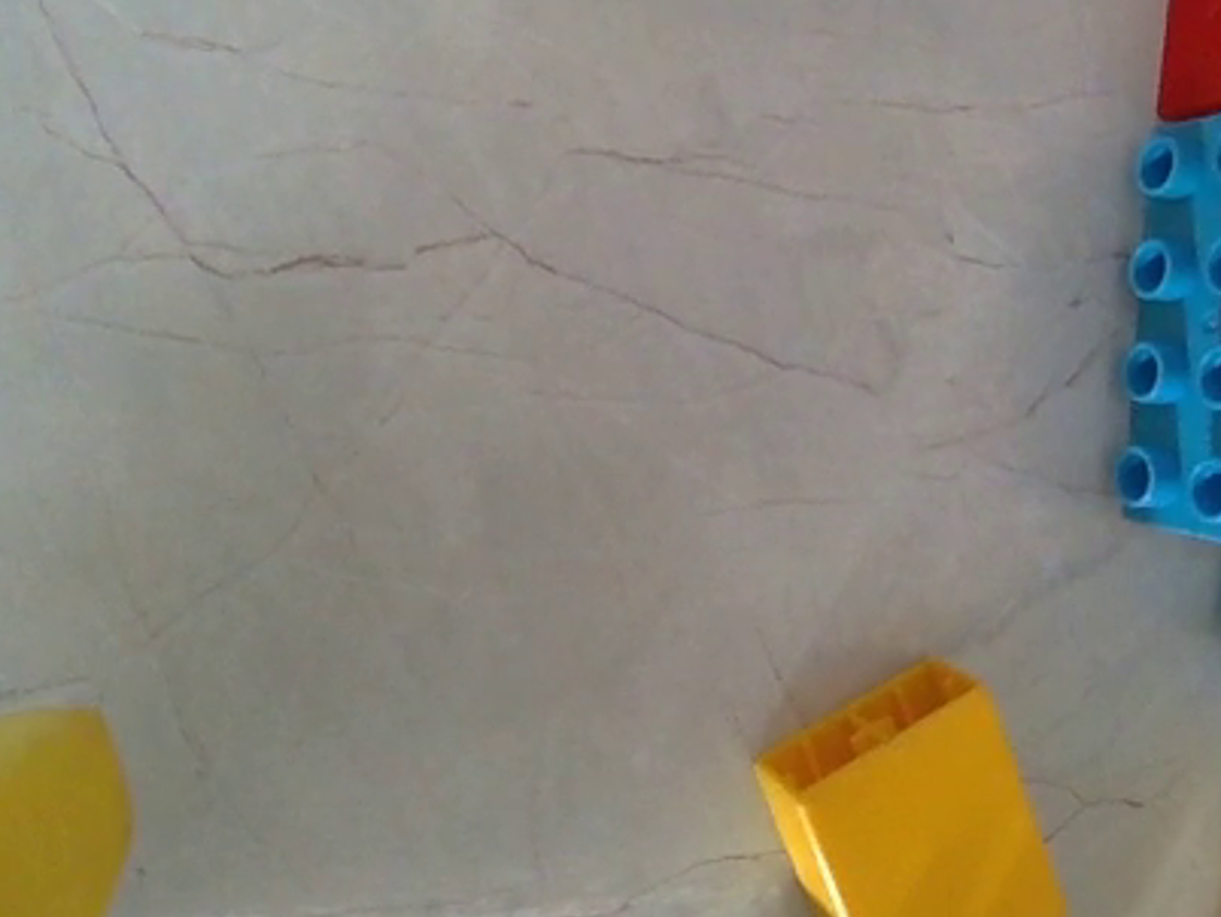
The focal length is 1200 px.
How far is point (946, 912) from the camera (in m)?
0.16
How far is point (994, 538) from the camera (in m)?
0.18
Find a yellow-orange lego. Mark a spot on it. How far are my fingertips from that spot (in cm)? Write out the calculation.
Where the fingertips would meet: pixel (718, 771), depth: about 9.3 cm
Yellow-orange lego: pixel (897, 803), depth: about 15.8 cm
Ahead = object depth - fingertip depth = 15.8 - 9.3 = 6.5 cm
Right of the fingertips: about 2.4 cm
Down from the fingertips: about 2.9 cm
Distance = sqrt(ahead^2 + right^2 + down^2) = sqrt(6.5^2 + 2.4^2 + 2.9^2) = 7.5 cm
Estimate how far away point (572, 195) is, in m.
0.16
